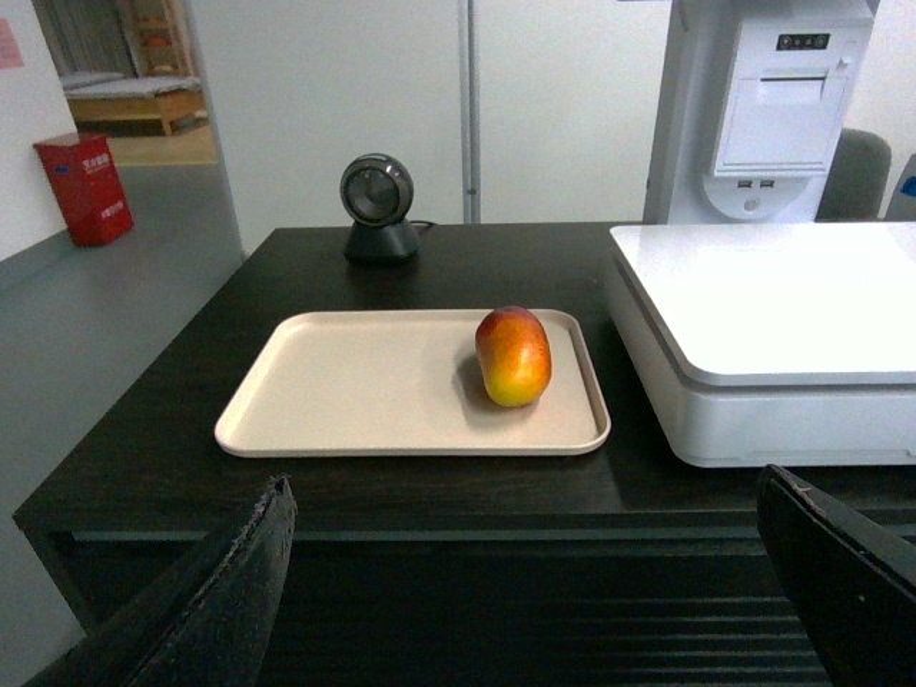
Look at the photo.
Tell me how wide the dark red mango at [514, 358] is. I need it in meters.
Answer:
0.058
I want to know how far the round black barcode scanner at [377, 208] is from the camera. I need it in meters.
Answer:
0.726
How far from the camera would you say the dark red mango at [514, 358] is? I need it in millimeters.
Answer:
444
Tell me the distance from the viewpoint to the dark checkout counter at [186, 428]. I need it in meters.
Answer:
0.462
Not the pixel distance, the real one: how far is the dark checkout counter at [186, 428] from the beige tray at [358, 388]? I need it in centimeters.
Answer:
14.0
